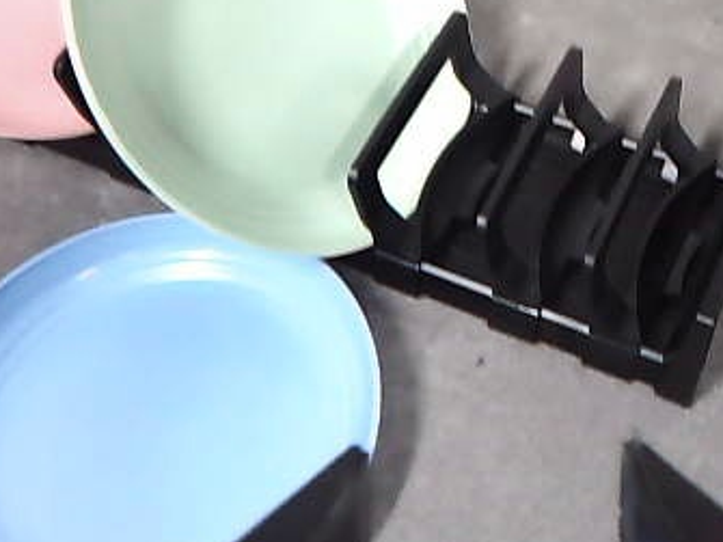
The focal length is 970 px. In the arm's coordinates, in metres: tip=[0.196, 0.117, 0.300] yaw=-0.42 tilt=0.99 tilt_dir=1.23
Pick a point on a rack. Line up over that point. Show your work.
Rack: pixel (603, 225)
Where the gripper would land: below the image
Error right in the image ~ 0.024 m
Error up in the image ~ 0.180 m
Image right, in the arm's axes = (cos(yaw), sin(yaw)) = (cos(-0.42), sin(-0.42)) = (0.913, -0.408)
Image up, in the arm's axes = (-sin(yaw), cos(yaw)) = (0.408, 0.913)
Move = error right * image right + error up * image up = 0.024 * (0.913, -0.408) + 0.180 * (0.408, 0.913) = (0.095, 0.155) m
Target = tip + move = (0.196, 0.117) + (0.095, 0.155) = (0.291, 0.272) m
Length of the move = sqrt(0.095**2 + 0.155**2) = 0.182 m
Already lined up (within 0.02 m)? 0.182 >= 0.02, so no
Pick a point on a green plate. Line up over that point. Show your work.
Green plate: pixel (260, 20)
Where the gripper would land: below the image
Error right in the image ~ -0.128 m
Error up in the image ~ 0.298 m
Image right, in the arm's axes = (cos(yaw), sin(yaw)) = (cos(-0.42), sin(-0.42)) = (0.913, -0.408)
Image up, in the arm's axes = (-sin(yaw), cos(yaw)) = (0.408, 0.913)
Move = error right * image right + error up * image up = -0.128 * (0.913, -0.408) + 0.298 * (0.408, 0.913) = (0.005, 0.324) m
Target = tip + move = (0.196, 0.117) + (0.005, 0.324) = (0.201, 0.441) m
Length of the move = sqrt(0.005**2 + 0.324**2) = 0.324 m
Already lined up (within 0.02 m)? 0.324 >= 0.02, so no
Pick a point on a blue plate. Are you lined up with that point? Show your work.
Blue plate: pixel (130, 428)
Where the gripper would land: below the image
Error right in the image ~ -0.183 m
Error up in the image ~ 0.131 m
Image right, in the arm's axes = (cos(yaw), sin(yaw)) = (cos(-0.42), sin(-0.42)) = (0.913, -0.408)
Image up, in the arm's axes = (-sin(yaw), cos(yaw)) = (0.408, 0.913)
Move = error right * image right + error up * image up = -0.183 * (0.913, -0.408) + 0.131 * (0.408, 0.913) = (-0.114, 0.194) m
Target = tip + move = (0.196, 0.117) + (-0.114, 0.194) = (0.082, 0.311) m
Length of the move = sqrt((-0.114)**2 + 0.194**2) = 0.225 m
Lined up (within 0.02 m)? 0.225 >= 0.02, so no
